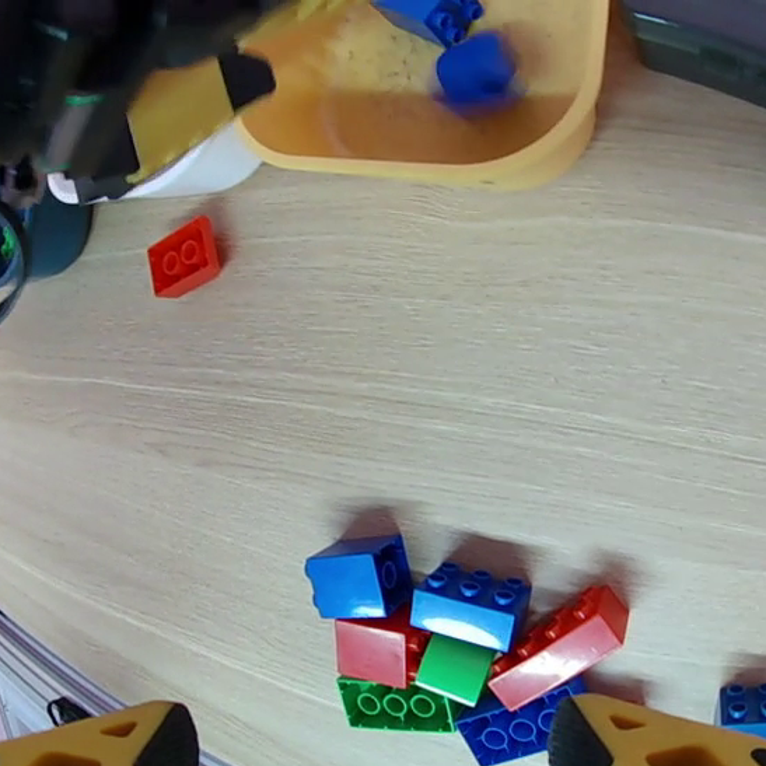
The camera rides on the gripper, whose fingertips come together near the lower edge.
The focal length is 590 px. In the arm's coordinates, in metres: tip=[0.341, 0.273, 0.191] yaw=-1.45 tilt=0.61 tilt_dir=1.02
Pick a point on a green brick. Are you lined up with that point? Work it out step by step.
Green brick: pixel (374, 707)
Where the gripper would land if lowered straight down: (569, 508)
Gap right in the picture ≈ -0.089 m
Gap up in the picture ≈ -0.115 m
Picture right, in the arm's axes = (cos(yaw), sin(yaw)) = (cos(-1.45), sin(-1.45)) = (0.121, -0.993)
Picture up, in the arm's axes = (-sin(yaw), cos(yaw)) = (0.993, 0.121)
Move = gap right × picture right + gap up × picture up = -0.089 × (0.121, -0.993) + (-0.115) × (0.993, 0.121) = (-0.125, 0.074) m
Goal = tip + move = (0.341, 0.273) + (-0.125, 0.074) = (0.216, 0.347) m
Distance to move = √((-0.125)² + 0.074²) = 0.145 m
Lined up (within 0.02 m)? 0.145 ≥ 0.02, so no
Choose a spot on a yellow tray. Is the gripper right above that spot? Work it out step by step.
Yellow tray: pixel (354, 108)
Where the gripper would land if lowered straight down: (569, 508)
Gap right in the picture ≈ -0.100 m
Gap up in the picture ≈ 0.196 m
Picture right, in the arm's axes = (cos(yaw), sin(yaw)) = (cos(-1.45), sin(-1.45)) = (0.121, -0.993)
Picture up, in the arm's axes = (-sin(yaw), cos(yaw)) = (0.993, 0.121)
Move = gap right × picture right + gap up × picture up = -0.100 × (0.121, -0.993) + 0.196 × (0.993, 0.121) = (0.183, 0.123) m
Goal = tip + move = (0.341, 0.273) + (0.183, 0.123) = (0.524, 0.396) m
Distance to move = √(0.183² + 0.123²) = 0.220 m
Lined up (within 0.02 m)? 0.220 ≥ 0.02, so no
